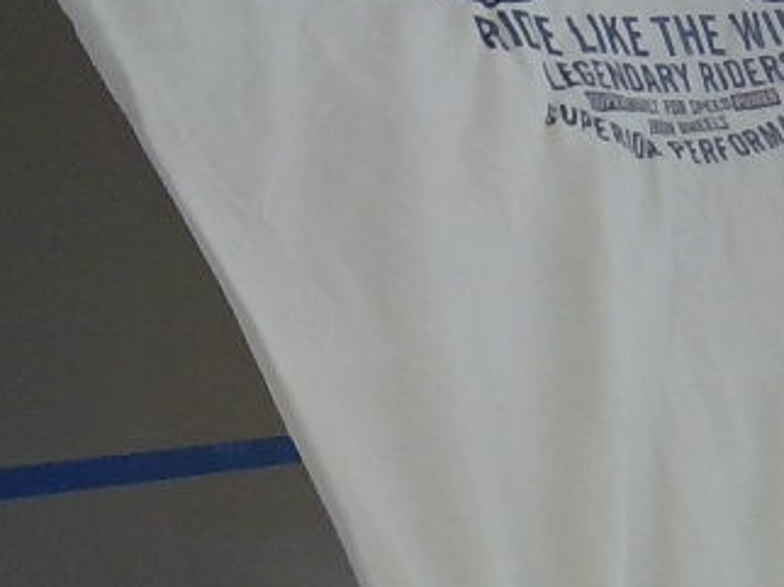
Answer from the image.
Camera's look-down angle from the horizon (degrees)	70 degrees
